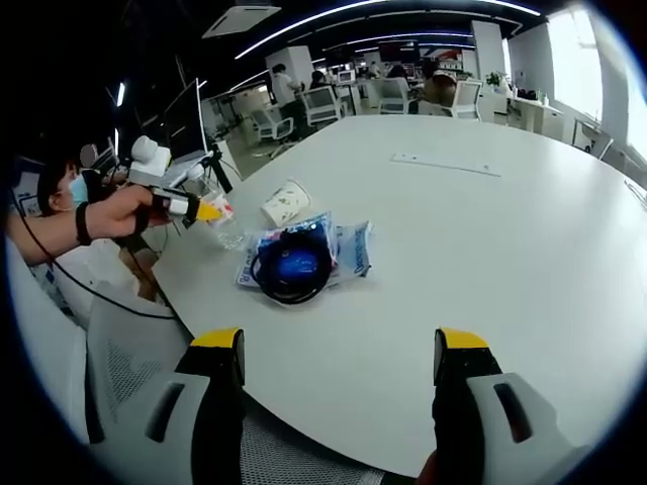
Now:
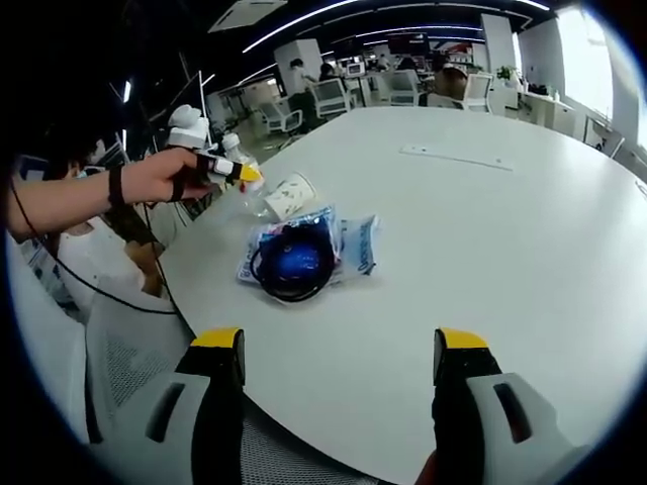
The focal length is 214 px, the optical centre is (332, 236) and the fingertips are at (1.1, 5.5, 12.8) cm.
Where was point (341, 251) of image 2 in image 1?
[337, 255]
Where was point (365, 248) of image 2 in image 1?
[360, 252]
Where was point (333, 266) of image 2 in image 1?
[330, 270]
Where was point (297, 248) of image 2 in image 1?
[295, 252]
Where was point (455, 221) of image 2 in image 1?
[446, 226]
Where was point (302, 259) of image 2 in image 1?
[301, 263]
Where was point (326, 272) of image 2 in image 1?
[323, 275]
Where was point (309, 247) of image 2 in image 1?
[307, 251]
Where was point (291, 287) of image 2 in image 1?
[291, 290]
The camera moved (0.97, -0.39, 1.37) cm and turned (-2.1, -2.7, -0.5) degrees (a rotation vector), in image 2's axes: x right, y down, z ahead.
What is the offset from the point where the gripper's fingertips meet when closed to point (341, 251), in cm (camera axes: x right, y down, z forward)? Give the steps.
Same point in image 1: (337, 255)
Lens distortion: small
Without the rotation = (337, 255) rotated by (2.1, 2.7, 0.5) degrees = (347, 247)
Disparity in x = 347 − 341 = 6 px, too small to triangulate
Depth by eye ≈ 28.5 cm
Right of the camera = (x − centre x) × depth / focal length = (341 − 332) × 28.5 / 214 = 1.2 cm
Down from the camera = (y − centre y) × depth / focal length = (251 − 236) × 28.5 / 214 = 2.0 cm
Offset = (right, down, depth) − fingertips = (1.2, 2.0, 28.5) − (1.1, 5.5, 12.8) = (0.1, -3.5, 15.7) cm
Between the fingers? no
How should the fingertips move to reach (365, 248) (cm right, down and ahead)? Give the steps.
Same point in image 1: (360, 252)
Lens distortion: small
Without the rotation = (360, 252) rotated by (2.1, 2.7, 0.5) degrees = (370, 245)
Disparity in x = 370 − 365 = 5 px, too small to triangulate
Depth by eye ≈ 26.1 cm
Right of the camera = (x − centre x) × depth / focal length = (365 − 332) × 26.1 / 214 = 4.0 cm
Down from the camera = (y − centre y) × depth / focal length = (248 − 236) × 26.1 / 214 = 1.5 cm
Offset = (right, down, depth) − fingertips = (4.0, 1.5, 26.1) − (1.1, 5.5, 12.8) = (2.9, -4.0, 13.3) cm
Between the fingers? no
